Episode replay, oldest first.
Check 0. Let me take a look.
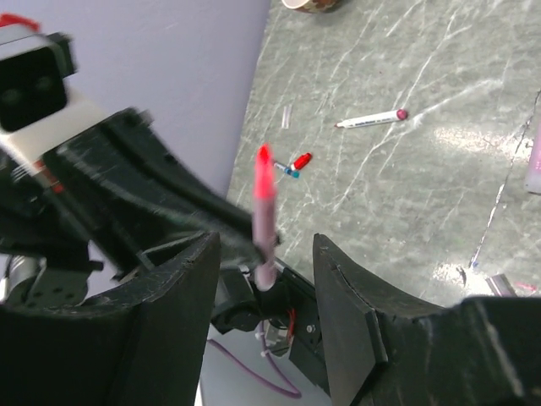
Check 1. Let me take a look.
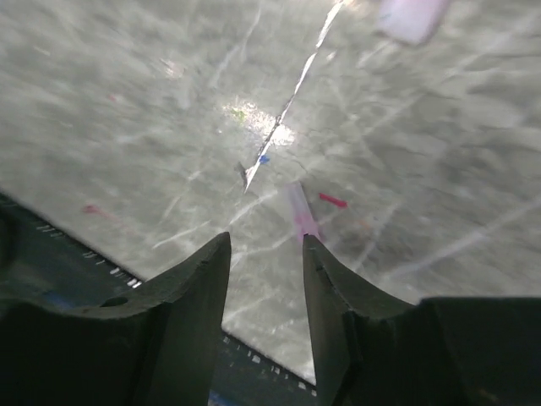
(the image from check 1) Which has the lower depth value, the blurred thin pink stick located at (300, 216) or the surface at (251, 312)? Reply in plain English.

That's the blurred thin pink stick located at (300, 216).

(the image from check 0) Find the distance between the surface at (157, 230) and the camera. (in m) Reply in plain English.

Its depth is about 0.205 meters.

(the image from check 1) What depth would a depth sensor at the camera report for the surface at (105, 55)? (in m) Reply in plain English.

Estimated at 0.191 meters.

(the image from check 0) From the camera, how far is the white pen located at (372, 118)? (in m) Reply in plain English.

Approximately 0.435 meters.

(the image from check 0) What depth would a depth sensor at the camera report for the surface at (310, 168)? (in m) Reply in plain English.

The camera is 0.532 meters from the surface at (310, 168).

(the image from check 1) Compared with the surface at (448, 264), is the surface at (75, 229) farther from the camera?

Yes.

